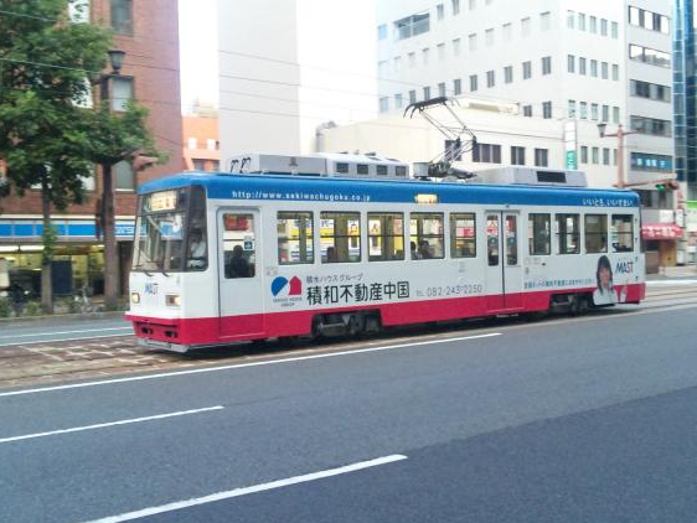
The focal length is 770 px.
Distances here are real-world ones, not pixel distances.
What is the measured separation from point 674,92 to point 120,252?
48.1 meters

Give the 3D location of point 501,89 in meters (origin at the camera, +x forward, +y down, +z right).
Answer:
(57.36, -12.87, 11.48)

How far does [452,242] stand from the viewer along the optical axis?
605 inches

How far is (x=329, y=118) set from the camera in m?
62.5

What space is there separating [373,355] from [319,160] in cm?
395

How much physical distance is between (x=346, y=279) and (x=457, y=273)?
2790 millimetres

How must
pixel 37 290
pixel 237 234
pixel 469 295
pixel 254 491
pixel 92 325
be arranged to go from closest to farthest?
1. pixel 254 491
2. pixel 237 234
3. pixel 469 295
4. pixel 92 325
5. pixel 37 290

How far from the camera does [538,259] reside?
16880mm

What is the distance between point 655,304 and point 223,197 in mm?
13959

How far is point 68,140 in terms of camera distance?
2285 centimetres

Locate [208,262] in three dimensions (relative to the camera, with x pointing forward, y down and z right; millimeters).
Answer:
(12156, 9, -2159)

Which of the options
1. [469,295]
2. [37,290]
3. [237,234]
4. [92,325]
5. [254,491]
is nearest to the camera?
[254,491]

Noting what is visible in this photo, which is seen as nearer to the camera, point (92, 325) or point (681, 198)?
point (92, 325)

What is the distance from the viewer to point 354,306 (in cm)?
1387

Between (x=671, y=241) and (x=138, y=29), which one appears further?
(x=671, y=241)

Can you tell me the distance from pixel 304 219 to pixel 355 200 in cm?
116

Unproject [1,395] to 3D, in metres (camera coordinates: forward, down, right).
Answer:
(9.70, 1.64, -4.22)

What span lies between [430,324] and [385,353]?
4846mm

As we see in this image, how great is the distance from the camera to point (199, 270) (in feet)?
39.7

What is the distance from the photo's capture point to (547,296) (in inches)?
674

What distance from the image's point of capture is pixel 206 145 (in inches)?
3090

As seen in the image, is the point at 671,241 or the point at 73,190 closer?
the point at 73,190

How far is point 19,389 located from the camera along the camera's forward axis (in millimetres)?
10083
